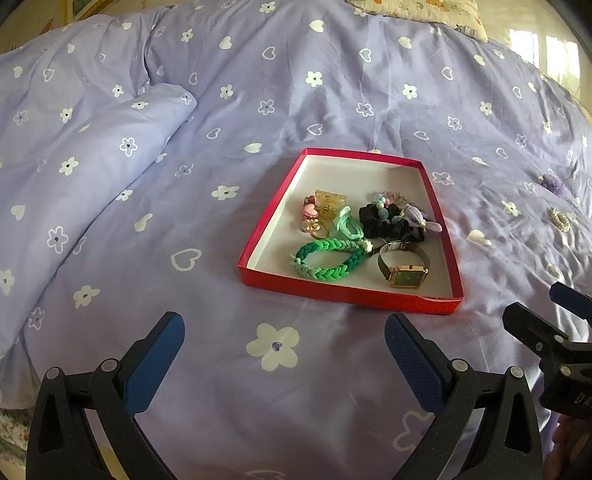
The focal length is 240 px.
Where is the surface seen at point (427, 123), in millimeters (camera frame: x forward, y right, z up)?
(470, 321, 285)

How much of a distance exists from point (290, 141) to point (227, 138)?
14.8cm

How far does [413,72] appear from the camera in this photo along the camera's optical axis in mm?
444

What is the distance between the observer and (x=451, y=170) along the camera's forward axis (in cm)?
37.1

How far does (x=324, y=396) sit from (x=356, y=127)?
0.508 m

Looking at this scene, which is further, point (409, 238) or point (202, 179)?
point (202, 179)

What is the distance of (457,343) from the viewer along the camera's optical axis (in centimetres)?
14.8

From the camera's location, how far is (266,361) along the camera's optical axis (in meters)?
0.166

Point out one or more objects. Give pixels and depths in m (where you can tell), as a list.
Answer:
- green braided bracelet (329, 258)
- red tray (256, 239): 0.252 m
- watch (403, 264)
- black scrunchie (386, 224): 0.261 m

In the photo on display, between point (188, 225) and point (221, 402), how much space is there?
0.762 ft

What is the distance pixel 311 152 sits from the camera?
414 mm

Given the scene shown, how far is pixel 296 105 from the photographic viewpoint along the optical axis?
0.505 metres

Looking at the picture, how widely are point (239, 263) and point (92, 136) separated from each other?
17.67 inches

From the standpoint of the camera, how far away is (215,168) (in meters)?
0.418

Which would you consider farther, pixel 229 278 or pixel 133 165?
pixel 133 165

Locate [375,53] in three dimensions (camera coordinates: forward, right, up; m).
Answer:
(0.427, 0.199, 0.455)

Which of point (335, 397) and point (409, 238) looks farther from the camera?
point (409, 238)

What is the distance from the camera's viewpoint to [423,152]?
41.3cm
